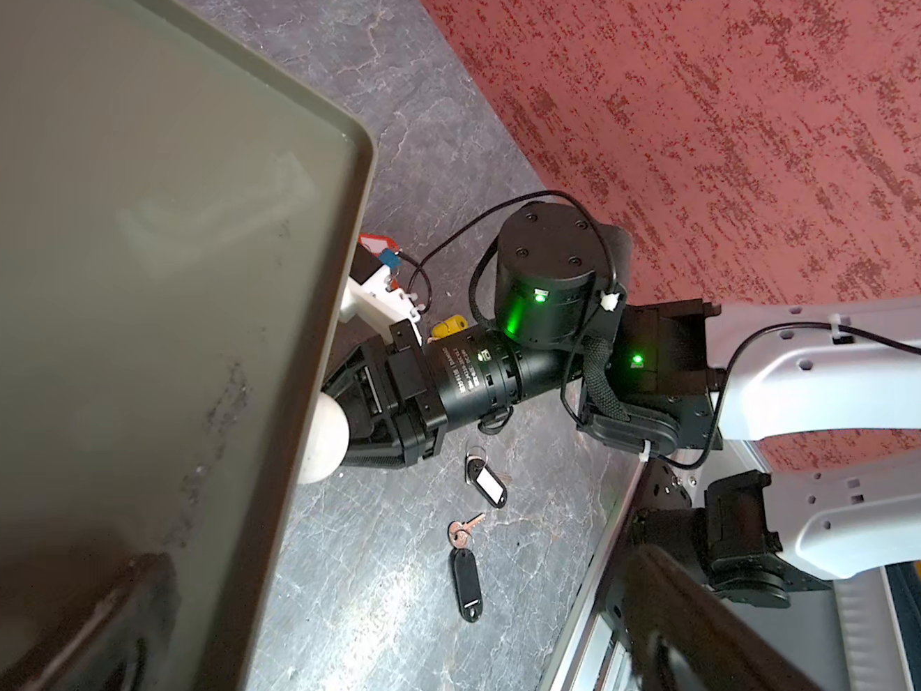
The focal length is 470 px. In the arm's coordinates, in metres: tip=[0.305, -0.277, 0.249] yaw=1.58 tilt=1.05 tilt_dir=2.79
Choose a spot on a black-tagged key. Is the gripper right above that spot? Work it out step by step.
Black-tagged key: at (461, 558)
Going straight down, the gripper lands at: (332, 571)
Gap right in the picture ≈ 0.204 m
Gap up in the picture ≈ 0.007 m
Picture right, in the arm's axes = (cos(yaw), sin(yaw)) = (cos(1.58), sin(1.58)) = (-0.009, 1.000)
Picture up, in the arm's axes = (-sin(yaw), cos(yaw)) = (-1.000, -0.009)
Move = gap right * picture right + gap up * picture up = 0.204 * (-0.009, 1.000) + 0.007 * (-1.000, -0.009) = (-0.009, 0.204) m
New position = tip + move = (0.305, -0.277) + (-0.009, 0.204) = (0.296, -0.073) m
Length of the move = sqrt((-0.009)^2 + 0.204^2) = 0.204 m
Lined up (within 0.02 m)? 0.204 >= 0.02, so no
